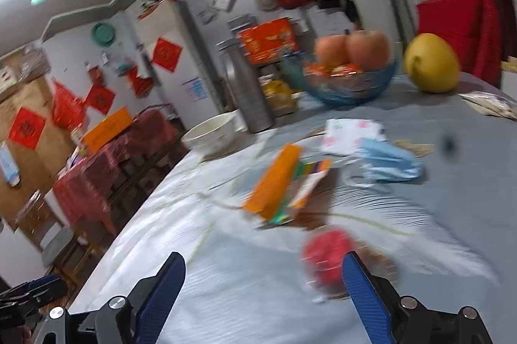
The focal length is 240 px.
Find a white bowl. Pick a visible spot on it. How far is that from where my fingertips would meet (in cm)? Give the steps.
Where the fingertips would meet: pixel (267, 257), depth ≈ 12.9 cm
White bowl: pixel (211, 136), depth ≈ 40.9 cm
Forward = object depth − fingertip depth = 40.9 − 12.9 = 28.0 cm
Right of the fingertips ≈ -9.9 cm
Down from the fingertips ≈ -13.8 cm
Total distance = √(forward² + right² + down²) = √(28.0² + (-9.9)² + (-13.8)²) = 32.7 cm
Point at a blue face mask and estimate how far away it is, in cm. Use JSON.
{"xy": [381, 161], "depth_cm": 20.5}
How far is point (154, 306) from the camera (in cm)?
7.3
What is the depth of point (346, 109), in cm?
40.5
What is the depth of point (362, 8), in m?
1.410
